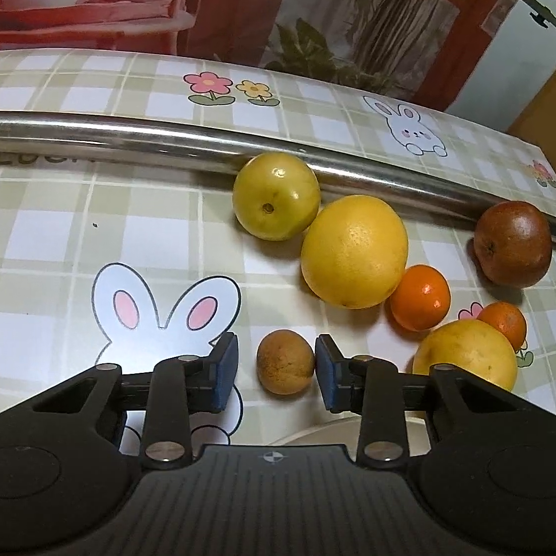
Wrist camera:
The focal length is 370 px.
> To get the small brown round fruit at (285, 358) over to the green-yellow fruit at (470, 344), would it have to go right or left in the image?
right
> The small brown round fruit at (285, 358) remains still. In the picture, must the yellow-green fruit at (354, 252) travel down or up to get to it?
down
> Is the yellow-green fruit at (354, 252) wider than what fits between fingers that open to 3 centimetres? Yes or no?
Yes
> To get to the yellow-green fruit at (354, 252), must the green-yellow fruit at (470, 344) move right or left in the picture?
left
> Regarding the picture, is the green-yellow fruit at (470, 344) down or up from the yellow-green fruit at (354, 252)?
down
